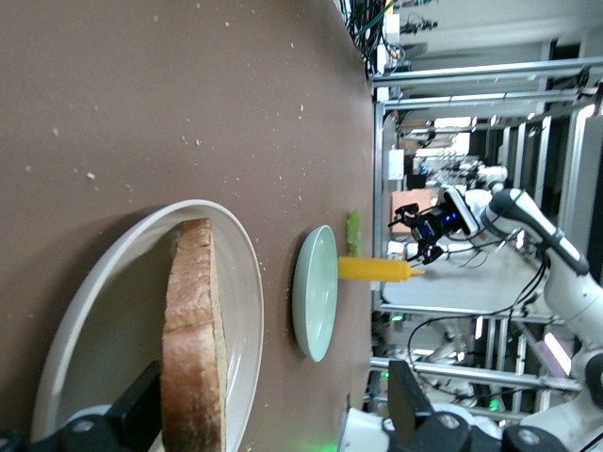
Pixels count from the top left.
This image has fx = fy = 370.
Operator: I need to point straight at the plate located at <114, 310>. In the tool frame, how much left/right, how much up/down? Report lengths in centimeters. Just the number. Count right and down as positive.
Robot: -8.4, -2.1
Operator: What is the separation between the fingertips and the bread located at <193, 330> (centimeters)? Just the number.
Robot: 5.3
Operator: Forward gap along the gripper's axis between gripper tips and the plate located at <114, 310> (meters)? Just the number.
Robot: 0.017
